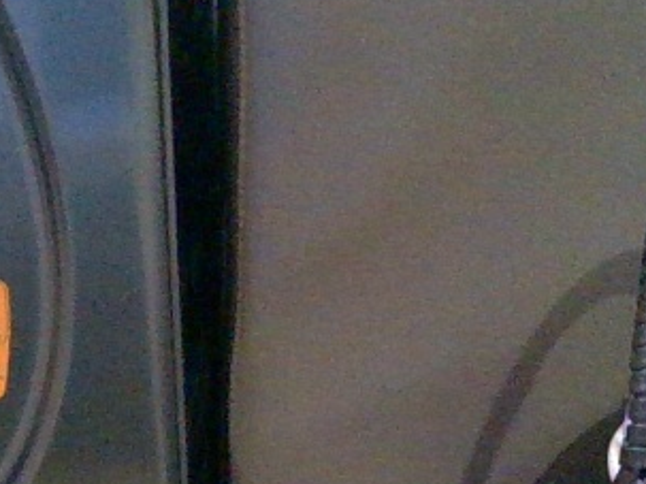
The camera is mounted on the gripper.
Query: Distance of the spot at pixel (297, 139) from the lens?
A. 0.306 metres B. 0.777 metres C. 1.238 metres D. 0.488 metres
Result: A
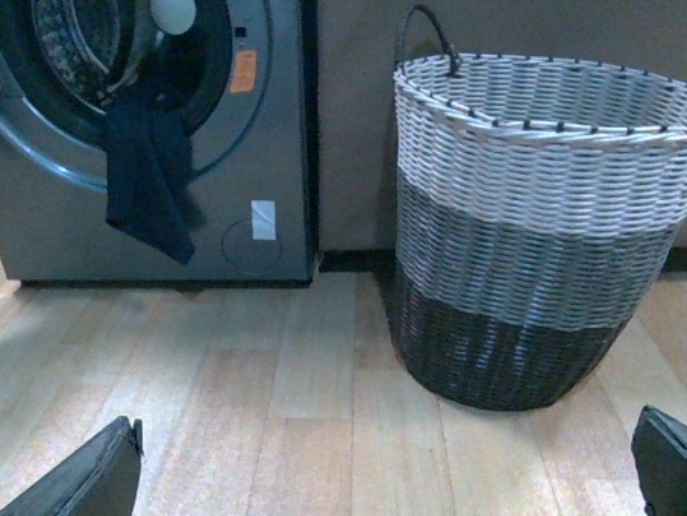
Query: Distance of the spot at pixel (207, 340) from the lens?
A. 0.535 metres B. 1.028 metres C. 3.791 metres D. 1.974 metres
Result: B
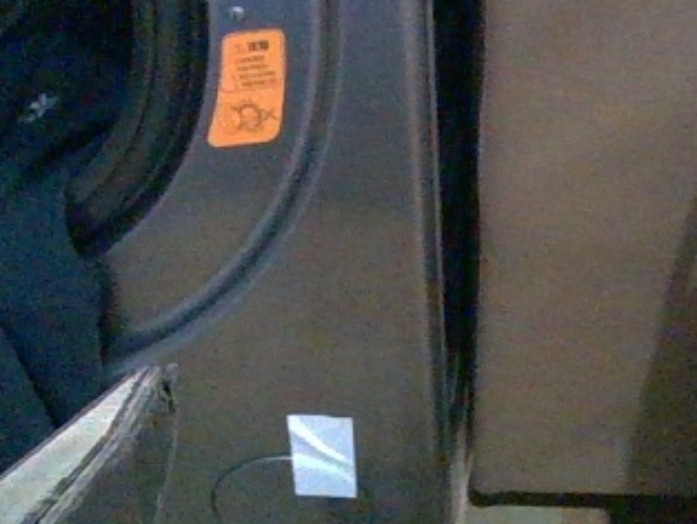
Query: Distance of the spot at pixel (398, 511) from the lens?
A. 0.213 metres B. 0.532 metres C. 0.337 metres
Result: B
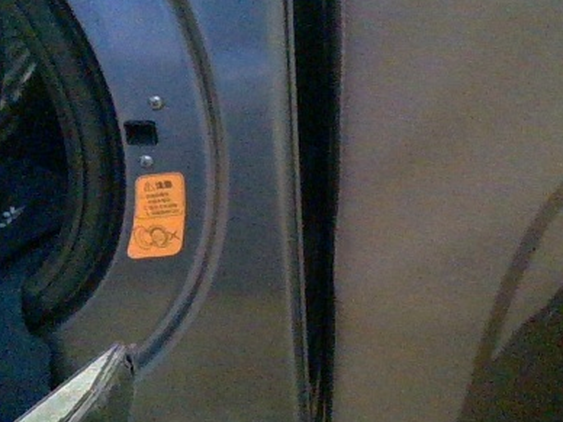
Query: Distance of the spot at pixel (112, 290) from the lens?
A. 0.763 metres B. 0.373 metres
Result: B
